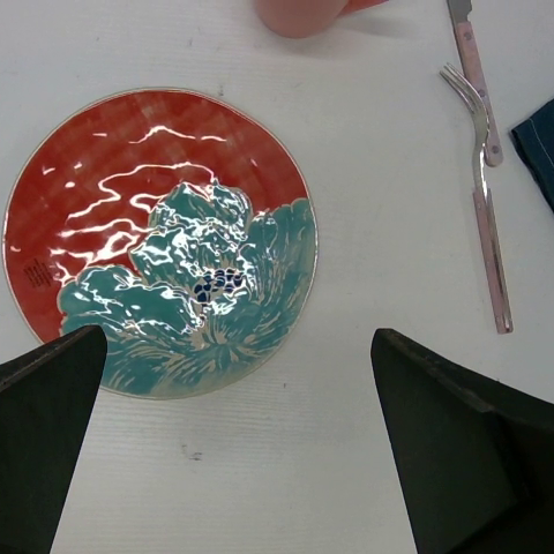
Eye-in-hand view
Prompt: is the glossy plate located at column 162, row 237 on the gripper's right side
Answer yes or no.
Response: No.

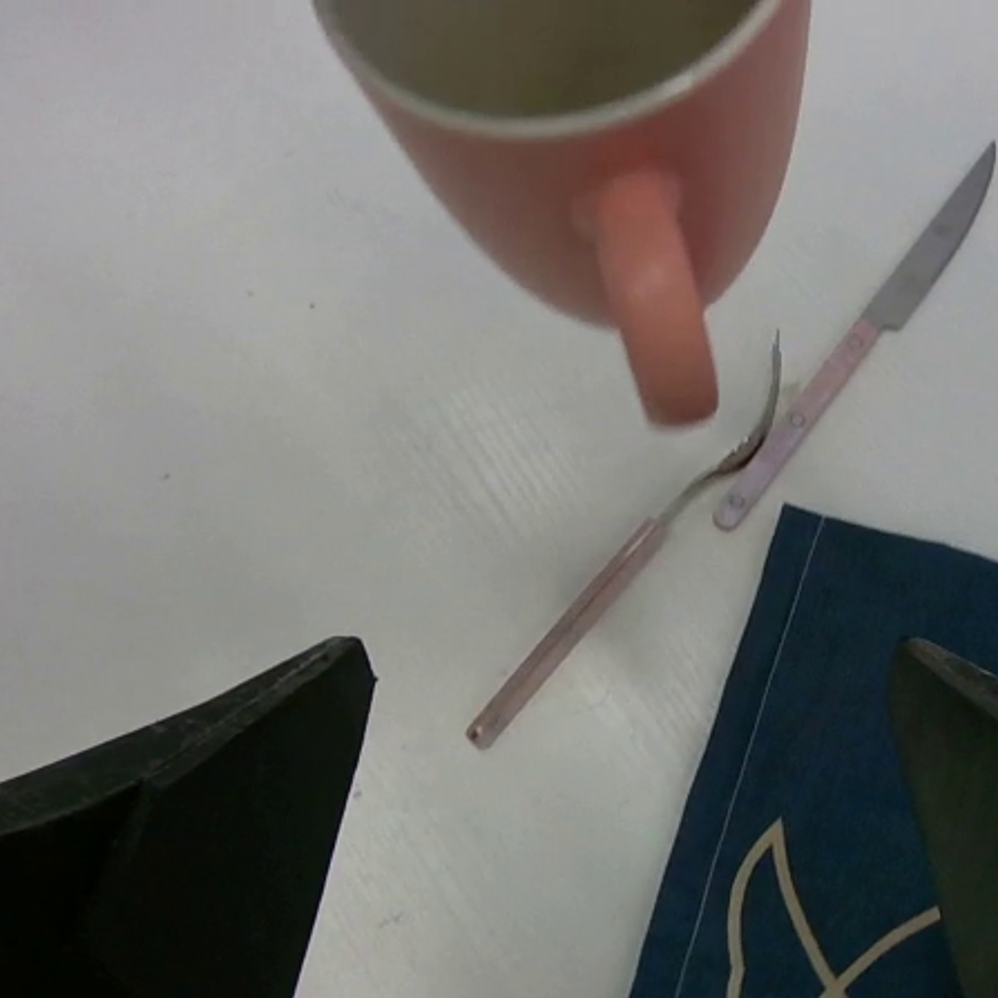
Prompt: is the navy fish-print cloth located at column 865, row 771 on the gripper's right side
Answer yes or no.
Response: Yes.

